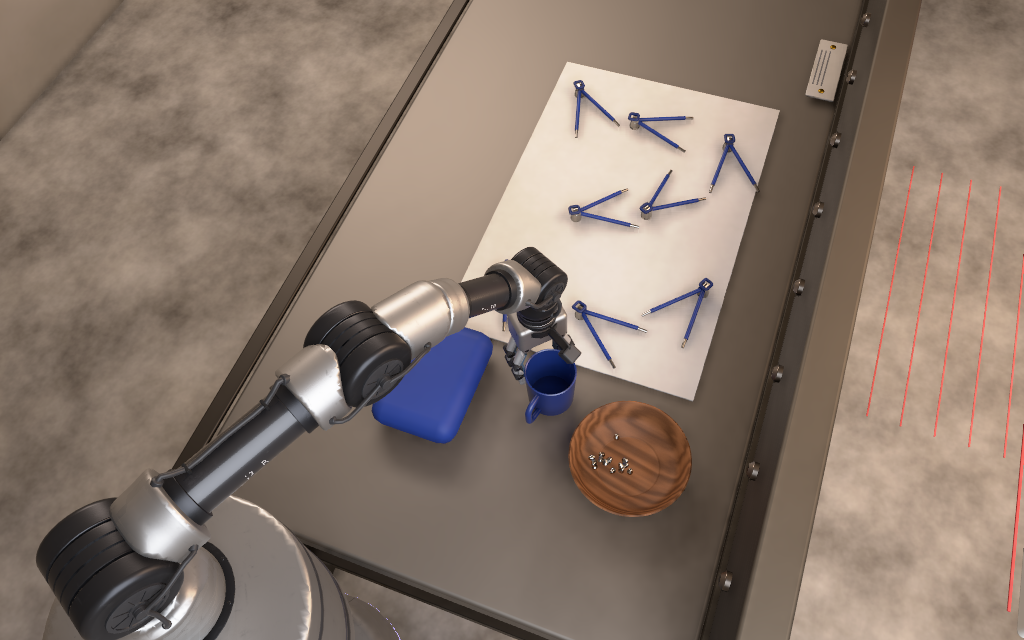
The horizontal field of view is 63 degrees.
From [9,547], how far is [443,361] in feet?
4.83

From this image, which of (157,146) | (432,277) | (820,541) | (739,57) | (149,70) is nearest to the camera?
(432,277)

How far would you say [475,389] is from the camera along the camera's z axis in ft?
4.77

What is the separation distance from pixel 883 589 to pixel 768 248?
962mm

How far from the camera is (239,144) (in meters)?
2.82

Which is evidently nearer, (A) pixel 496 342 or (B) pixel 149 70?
(A) pixel 496 342

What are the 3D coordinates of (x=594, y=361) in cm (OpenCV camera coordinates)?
(14.8, 7.5, 149.8)

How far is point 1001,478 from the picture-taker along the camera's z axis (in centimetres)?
211.9

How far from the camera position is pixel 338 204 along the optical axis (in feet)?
5.60

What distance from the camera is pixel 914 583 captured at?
78.81 inches

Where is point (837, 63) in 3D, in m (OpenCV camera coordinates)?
(0.712, -0.561, 1.821)

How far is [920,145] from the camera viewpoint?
2.67m

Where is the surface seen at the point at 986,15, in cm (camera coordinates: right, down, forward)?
(168.1, -107.9, 295.1)

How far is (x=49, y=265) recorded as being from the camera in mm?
2607

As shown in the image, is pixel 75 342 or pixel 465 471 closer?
pixel 465 471

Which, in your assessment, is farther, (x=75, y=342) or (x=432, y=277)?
(x=75, y=342)

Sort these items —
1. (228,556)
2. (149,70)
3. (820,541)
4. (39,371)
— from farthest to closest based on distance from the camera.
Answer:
1. (149,70)
2. (39,371)
3. (820,541)
4. (228,556)

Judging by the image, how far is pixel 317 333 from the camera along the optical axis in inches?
38.02

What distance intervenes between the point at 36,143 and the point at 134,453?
129.4 cm

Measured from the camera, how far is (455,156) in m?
1.76

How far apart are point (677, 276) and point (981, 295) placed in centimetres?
131.0

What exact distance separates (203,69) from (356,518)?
87.37 inches

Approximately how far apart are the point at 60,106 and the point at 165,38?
17.79 inches
